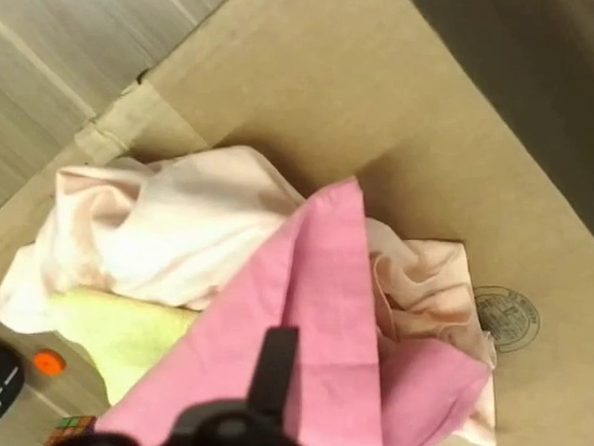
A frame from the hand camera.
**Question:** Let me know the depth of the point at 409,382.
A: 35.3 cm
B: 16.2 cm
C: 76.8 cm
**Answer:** A

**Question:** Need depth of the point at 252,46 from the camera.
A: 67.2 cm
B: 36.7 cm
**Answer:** B

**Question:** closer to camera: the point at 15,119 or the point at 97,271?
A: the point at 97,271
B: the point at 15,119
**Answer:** A

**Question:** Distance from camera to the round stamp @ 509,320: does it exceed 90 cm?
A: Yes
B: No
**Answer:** B

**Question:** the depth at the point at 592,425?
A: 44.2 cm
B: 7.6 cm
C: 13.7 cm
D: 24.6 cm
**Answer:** A

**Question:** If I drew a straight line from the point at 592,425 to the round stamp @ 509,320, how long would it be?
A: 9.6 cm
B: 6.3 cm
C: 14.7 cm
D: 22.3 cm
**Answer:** A

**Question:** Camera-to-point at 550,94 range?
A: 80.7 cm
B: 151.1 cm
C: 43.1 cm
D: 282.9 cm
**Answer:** C

